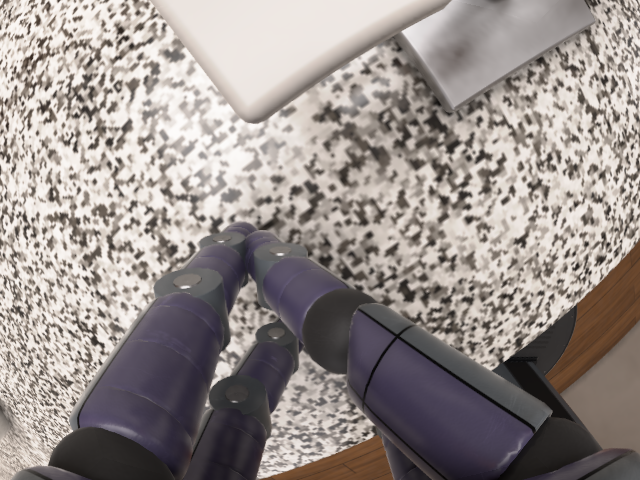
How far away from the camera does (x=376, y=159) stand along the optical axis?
167 mm

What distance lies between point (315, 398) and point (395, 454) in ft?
0.468

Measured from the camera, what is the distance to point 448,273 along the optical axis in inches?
7.34

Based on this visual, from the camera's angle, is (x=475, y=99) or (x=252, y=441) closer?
(x=252, y=441)

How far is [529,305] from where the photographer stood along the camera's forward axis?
0.638 ft

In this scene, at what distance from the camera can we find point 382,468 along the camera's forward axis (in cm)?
151.1

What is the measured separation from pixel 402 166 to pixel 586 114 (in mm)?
146

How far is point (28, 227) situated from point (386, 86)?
0.891 feet

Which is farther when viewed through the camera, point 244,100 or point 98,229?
point 98,229

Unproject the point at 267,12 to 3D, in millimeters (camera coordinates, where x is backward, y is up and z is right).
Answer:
(-40, 35, -8)

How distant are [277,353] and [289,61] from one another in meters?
0.112

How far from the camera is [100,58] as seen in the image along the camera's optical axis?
0.146 meters

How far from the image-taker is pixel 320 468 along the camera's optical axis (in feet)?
4.921

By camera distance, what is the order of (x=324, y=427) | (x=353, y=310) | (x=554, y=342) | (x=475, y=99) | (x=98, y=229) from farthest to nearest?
(x=554, y=342), (x=324, y=427), (x=98, y=229), (x=475, y=99), (x=353, y=310)

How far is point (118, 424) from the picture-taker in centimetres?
3.8

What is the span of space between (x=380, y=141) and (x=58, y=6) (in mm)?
249

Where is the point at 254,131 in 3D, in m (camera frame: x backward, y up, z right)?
(-0.163, 0.058, -0.035)

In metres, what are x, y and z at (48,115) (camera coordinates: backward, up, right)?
(-0.154, 0.086, -0.187)

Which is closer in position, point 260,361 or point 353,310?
point 353,310

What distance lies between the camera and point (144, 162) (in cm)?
16.6

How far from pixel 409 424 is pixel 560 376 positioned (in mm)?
2023

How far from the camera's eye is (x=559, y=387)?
1.381 meters

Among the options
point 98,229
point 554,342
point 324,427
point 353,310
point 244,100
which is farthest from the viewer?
point 554,342
